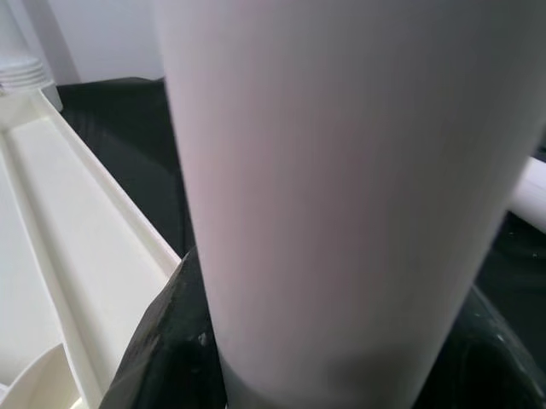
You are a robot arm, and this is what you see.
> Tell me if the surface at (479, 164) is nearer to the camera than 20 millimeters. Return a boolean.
false
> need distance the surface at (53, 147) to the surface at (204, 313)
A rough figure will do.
284 millimeters
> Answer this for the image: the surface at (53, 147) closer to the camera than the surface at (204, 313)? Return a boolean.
false
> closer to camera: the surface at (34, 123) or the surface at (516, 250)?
the surface at (516, 250)
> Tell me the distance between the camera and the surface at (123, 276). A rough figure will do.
169 millimeters
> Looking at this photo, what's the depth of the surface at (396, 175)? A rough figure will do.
43 millimeters
